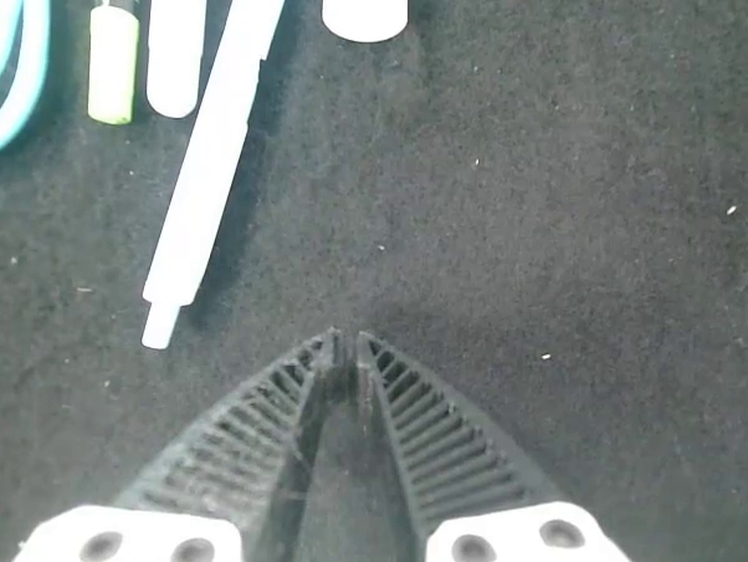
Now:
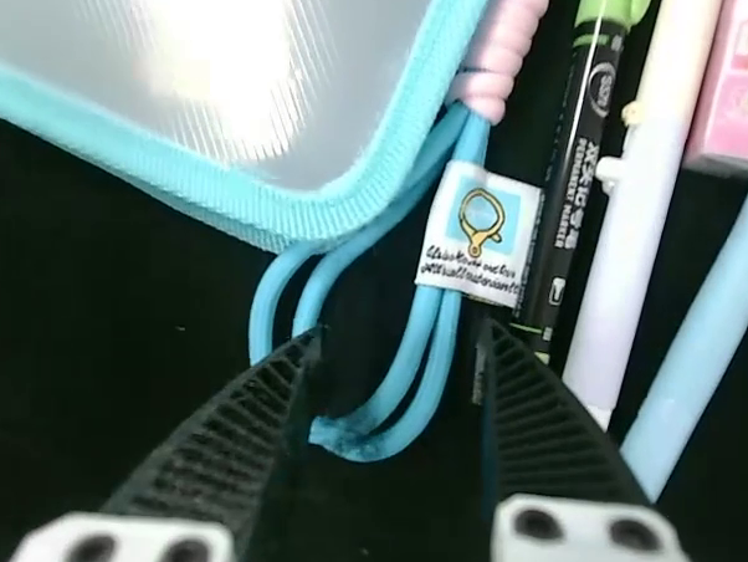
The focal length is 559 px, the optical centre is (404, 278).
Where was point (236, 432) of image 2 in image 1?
on the gripper
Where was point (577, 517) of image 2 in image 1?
on the gripper
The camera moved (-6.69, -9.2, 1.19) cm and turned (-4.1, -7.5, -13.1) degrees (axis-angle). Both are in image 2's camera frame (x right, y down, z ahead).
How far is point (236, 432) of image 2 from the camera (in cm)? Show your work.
Same point in image 1: it moves with the camera, so can't triangulate
Depth by eye ~ 9.7 cm
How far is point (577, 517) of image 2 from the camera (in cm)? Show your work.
Same point in image 1: it moves with the camera, so can't triangulate
Depth by eye ~ 7.7 cm
